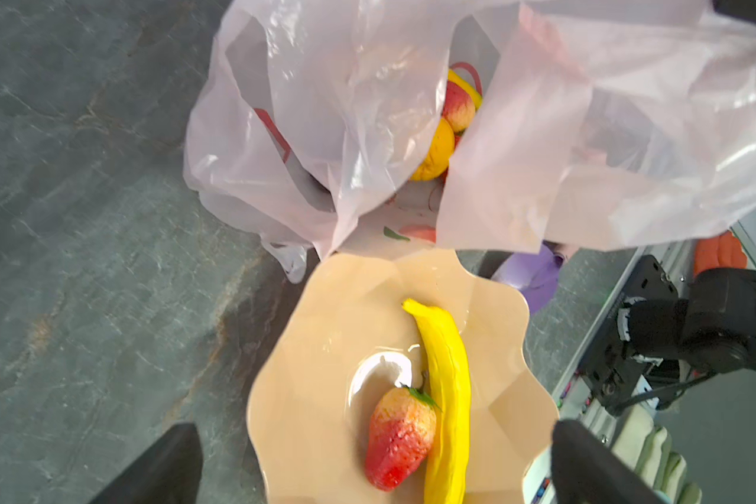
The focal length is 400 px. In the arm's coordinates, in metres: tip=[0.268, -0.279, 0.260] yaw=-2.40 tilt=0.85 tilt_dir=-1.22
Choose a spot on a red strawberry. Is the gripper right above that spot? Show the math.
Red strawberry: at (399, 439)
Going straight down, the gripper lands at: (255, 389)
Offset right in the picture: about 0.108 m
Offset up in the picture: about -0.037 m
Picture right, in the arm's axes = (cos(yaw), sin(yaw)) = (cos(-2.40), sin(-2.40)) = (-0.737, -0.675)
Picture up, in the arm's axes = (-sin(yaw), cos(yaw)) = (0.675, -0.737)
Move = offset right * picture right + offset up * picture up = 0.108 * (-0.737, -0.675) + (-0.037) * (0.675, -0.737) = (-0.105, -0.046) m
Goal = tip + move = (0.268, -0.279) + (-0.105, -0.046) = (0.163, -0.325) m
Length of the move = sqrt((-0.105)^2 + (-0.046)^2) = 0.115 m
Lined up (within 0.02 m)? 0.115 >= 0.02, so no
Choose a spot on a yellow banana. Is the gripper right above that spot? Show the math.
Yellow banana: at (445, 423)
Going straight down, the gripper lands at: (255, 389)
Offset right in the picture: about 0.145 m
Offset up in the picture: about -0.028 m
Picture right, in the arm's axes = (cos(yaw), sin(yaw)) = (cos(-2.40), sin(-2.40)) = (-0.737, -0.675)
Picture up, in the arm's axes = (-sin(yaw), cos(yaw)) = (0.675, -0.737)
Move = offset right * picture right + offset up * picture up = 0.145 * (-0.737, -0.675) + (-0.028) * (0.675, -0.737) = (-0.126, -0.077) m
Goal = tip + move = (0.268, -0.279) + (-0.126, -0.077) = (0.142, -0.356) m
Length of the move = sqrt((-0.126)^2 + (-0.077)^2) = 0.148 m
Lined up (within 0.02 m)? 0.148 >= 0.02, so no
